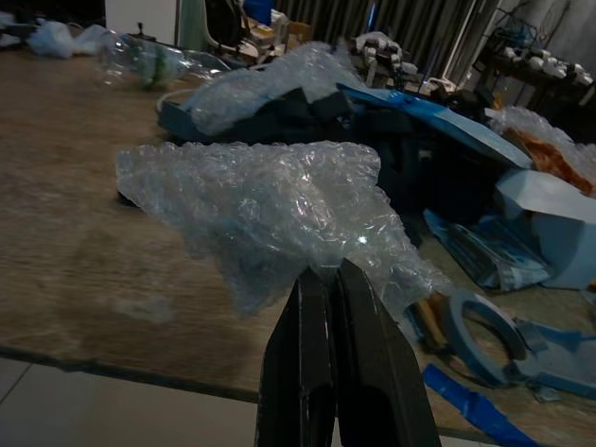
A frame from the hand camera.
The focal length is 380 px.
**Question:** What's the distance to the bubble wrap located at <271, 208> from the camera position? Round it.
**Answer:** roughly 4 inches

**Question:** Calculate the distance from the bubble wrap located at <271, 208> to the spot at <348, 85>. Round it.
**Answer:** roughly 11 inches

**Question:** Give the 3D distance separating the spot at <81, 200> and the spot at <176, 196>. Round it.
**Answer:** roughly 7 inches

**Question:** Could you estimate how far the spot at <380, 351> is from the camera? Round it.
**Answer:** roughly 3 inches

**Question:** How far into the scene is the spot at <81, 200>, counting from the camera? Round it.
**Answer:** roughly 11 inches

**Question:** Compute the depth of the spot at <176, 196> in camera coordinates. Round it.
**Answer:** roughly 5 inches

**Question:** Give the depth of the spot at <421, 154> relative to the camera. Round it.
**Answer:** roughly 14 inches

**Question:** In this picture, how far from the camera is the spot at <390, 103>? Round it.
**Answer:** roughly 13 inches

